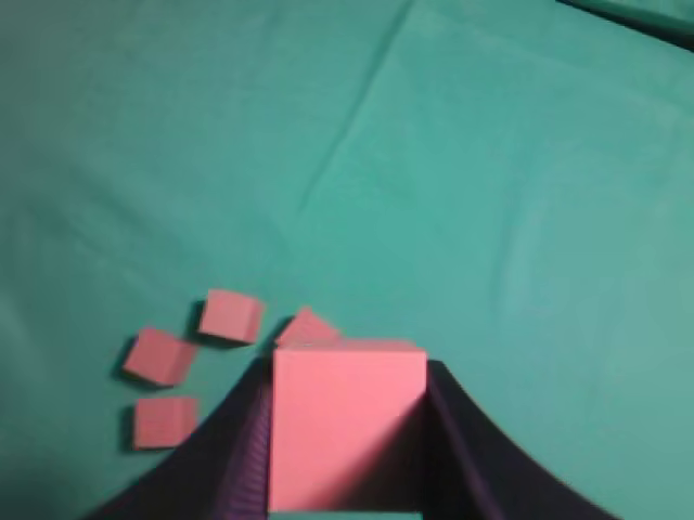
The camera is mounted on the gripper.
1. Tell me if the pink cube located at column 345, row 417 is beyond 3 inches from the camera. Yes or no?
Yes.
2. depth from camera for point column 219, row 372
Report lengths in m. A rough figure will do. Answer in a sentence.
The distance from the camera to point column 219, row 372 is 0.38 metres.
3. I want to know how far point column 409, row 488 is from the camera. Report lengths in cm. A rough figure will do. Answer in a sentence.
Relative to the camera, point column 409, row 488 sits at a depth of 10 centimetres.
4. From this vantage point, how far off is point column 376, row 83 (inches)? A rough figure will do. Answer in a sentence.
Point column 376, row 83 lies at roughly 17 inches from the camera.
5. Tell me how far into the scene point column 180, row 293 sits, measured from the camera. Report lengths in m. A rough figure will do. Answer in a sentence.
The range from the camera to point column 180, row 293 is 0.40 metres.
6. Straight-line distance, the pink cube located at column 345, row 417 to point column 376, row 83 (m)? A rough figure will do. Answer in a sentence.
In the real scene, the pink cube located at column 345, row 417 and point column 376, row 83 are separated by 0.37 metres, point to point.
